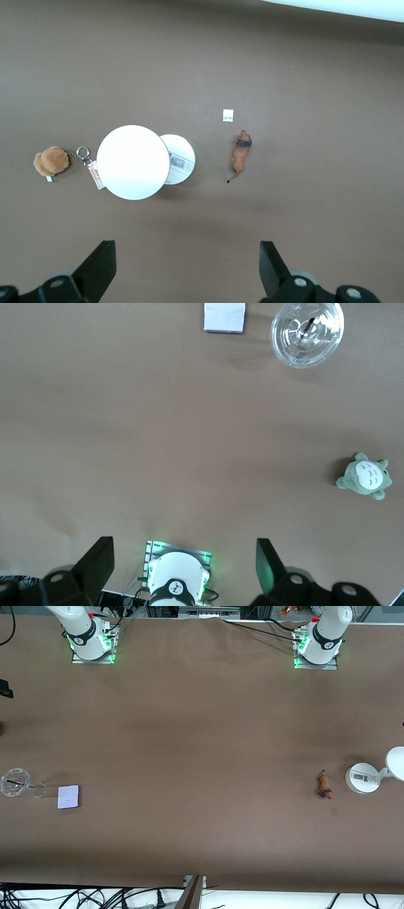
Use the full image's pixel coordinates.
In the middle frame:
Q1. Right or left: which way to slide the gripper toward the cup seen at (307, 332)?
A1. right

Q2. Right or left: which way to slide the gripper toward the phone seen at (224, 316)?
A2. right

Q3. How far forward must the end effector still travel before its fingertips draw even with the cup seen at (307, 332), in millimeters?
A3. 203

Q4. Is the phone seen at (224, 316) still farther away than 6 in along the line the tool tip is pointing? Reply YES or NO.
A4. YES

